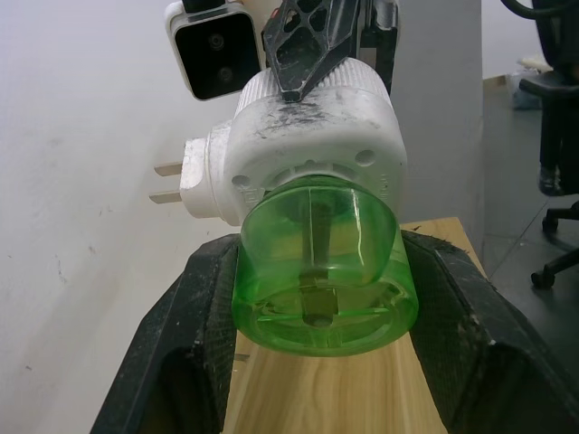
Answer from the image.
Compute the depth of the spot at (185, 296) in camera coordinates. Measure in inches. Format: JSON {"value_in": 2.7}
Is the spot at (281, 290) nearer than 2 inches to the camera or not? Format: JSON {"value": false}
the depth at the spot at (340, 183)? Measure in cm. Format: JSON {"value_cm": 8.3}
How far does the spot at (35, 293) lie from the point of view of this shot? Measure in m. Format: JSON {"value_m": 0.217}
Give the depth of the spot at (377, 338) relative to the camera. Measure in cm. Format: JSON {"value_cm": 8.5}
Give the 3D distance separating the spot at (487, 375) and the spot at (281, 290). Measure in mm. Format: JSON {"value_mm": 40}
